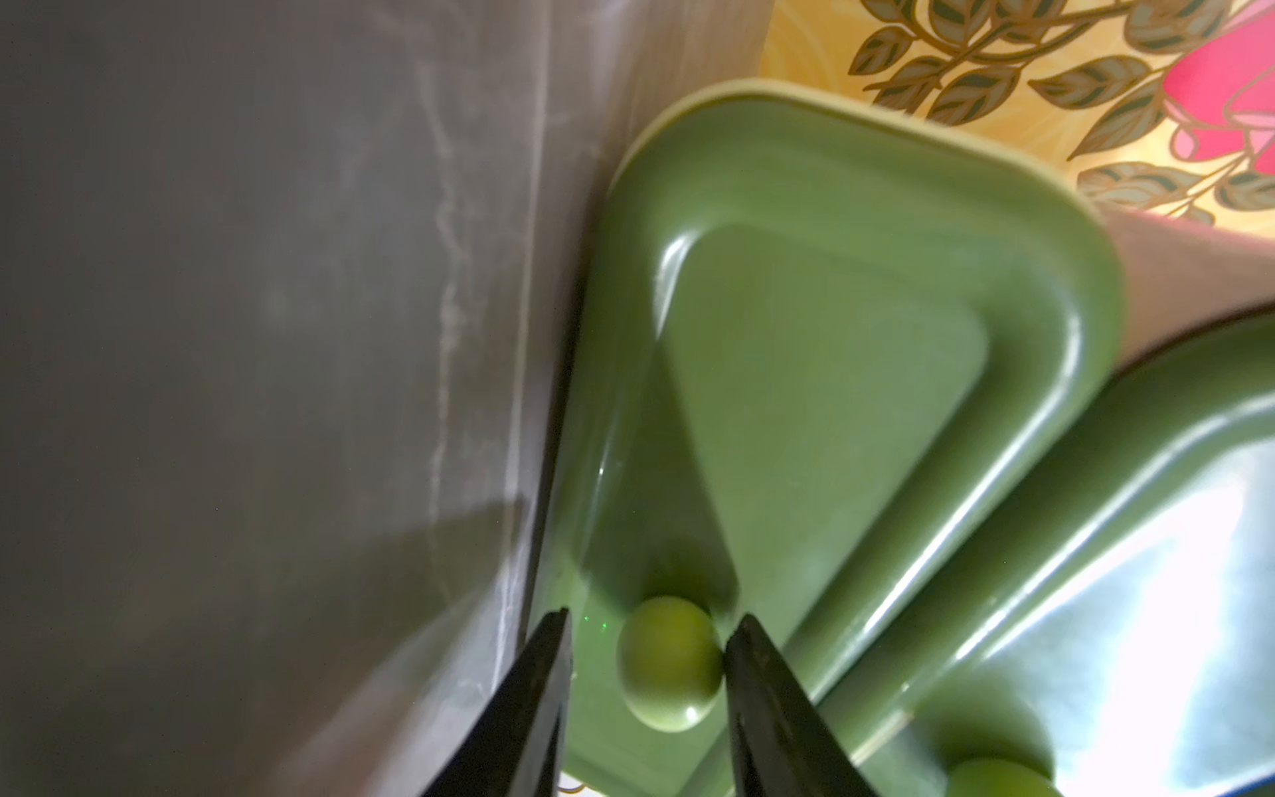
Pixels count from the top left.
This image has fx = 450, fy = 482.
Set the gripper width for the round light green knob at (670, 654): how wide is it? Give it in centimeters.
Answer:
2.1cm
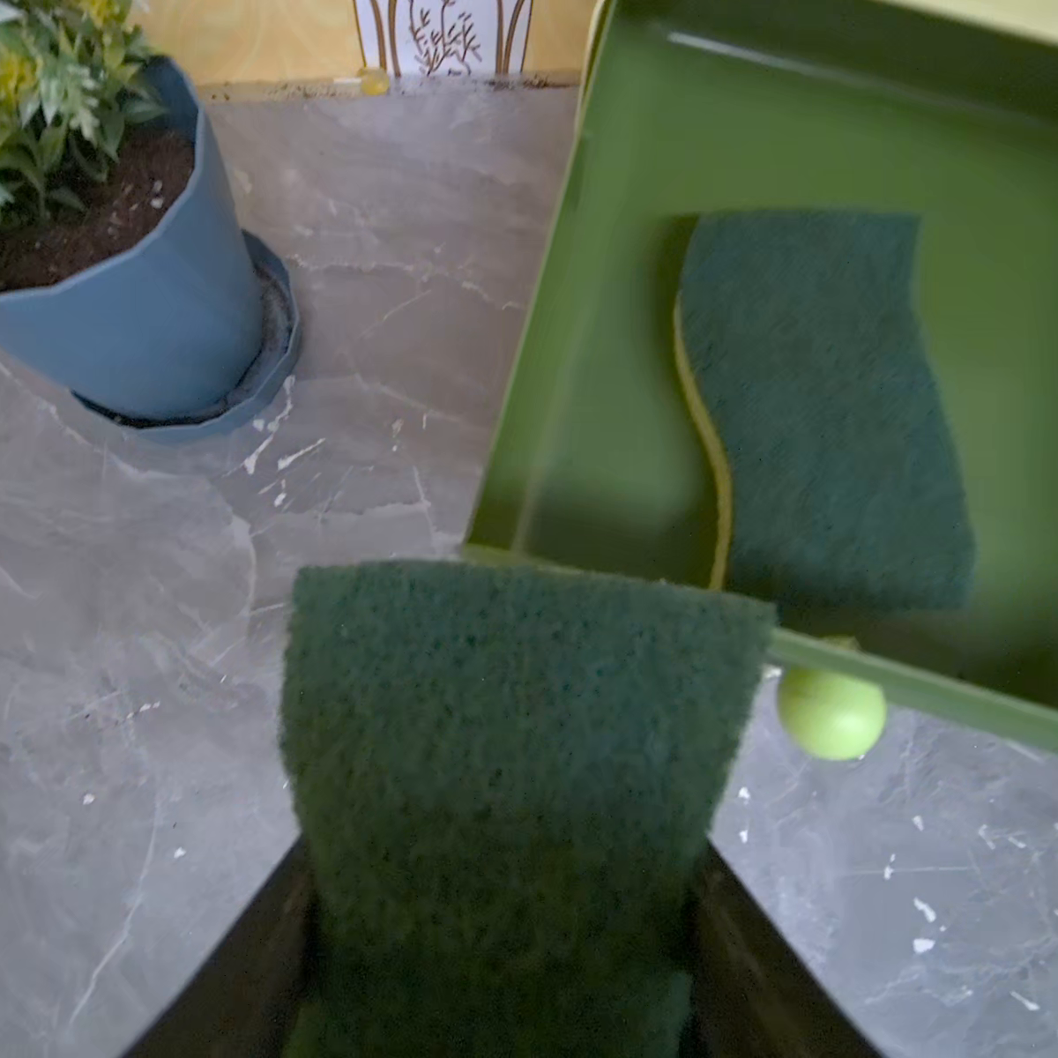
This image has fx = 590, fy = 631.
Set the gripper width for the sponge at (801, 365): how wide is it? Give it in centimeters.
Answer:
6.6cm
